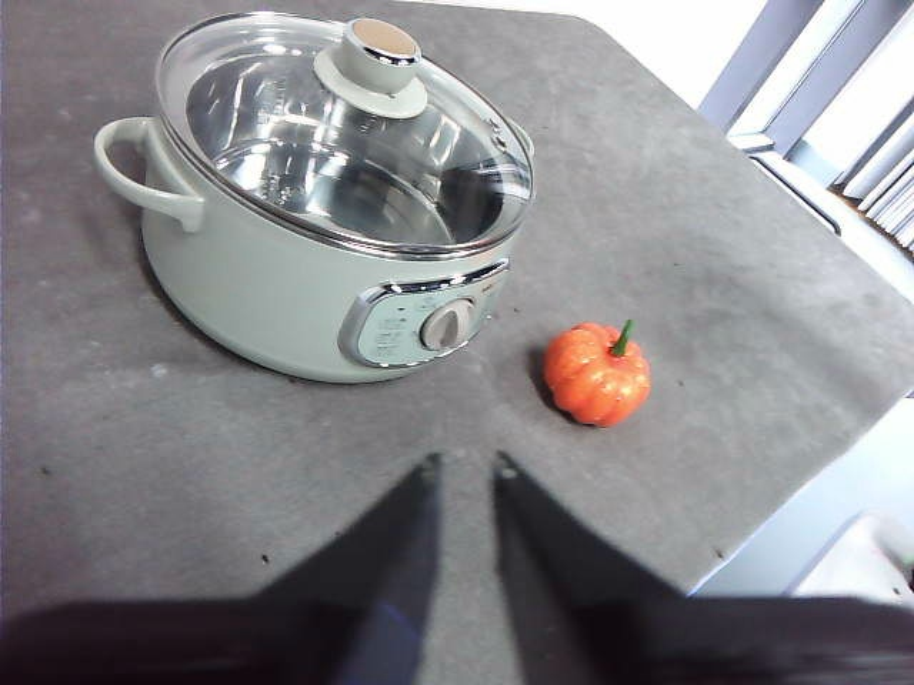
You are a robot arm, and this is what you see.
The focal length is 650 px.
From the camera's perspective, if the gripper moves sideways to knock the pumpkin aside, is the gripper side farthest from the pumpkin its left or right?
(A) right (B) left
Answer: B
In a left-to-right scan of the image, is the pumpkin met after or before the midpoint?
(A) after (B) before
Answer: A
